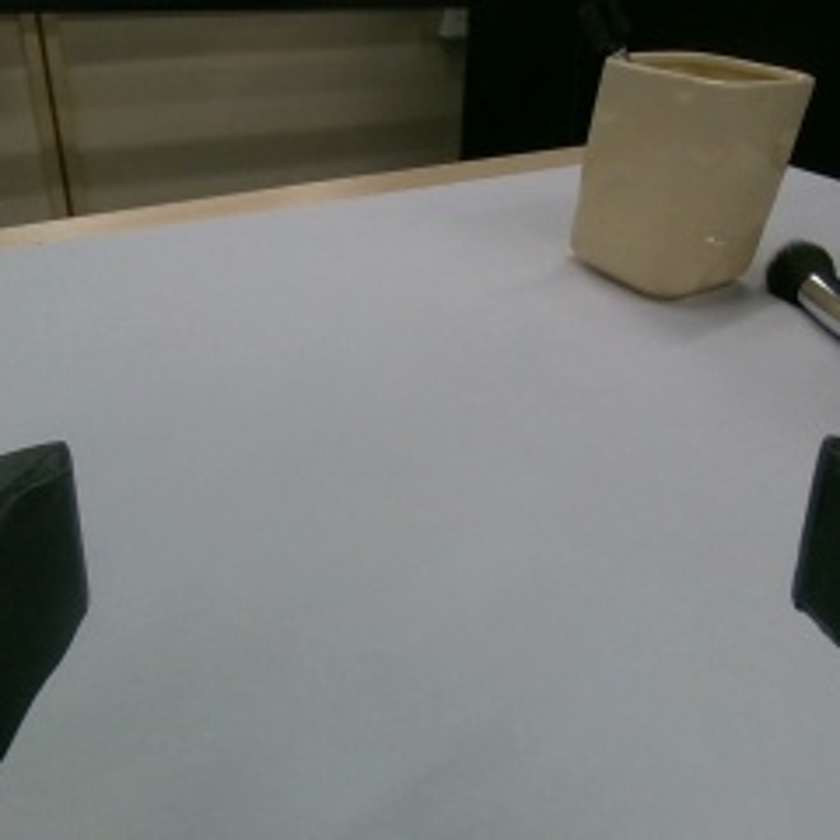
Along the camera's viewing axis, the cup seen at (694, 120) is 13.7 inches out.
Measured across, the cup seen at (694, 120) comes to 3.9 inches.
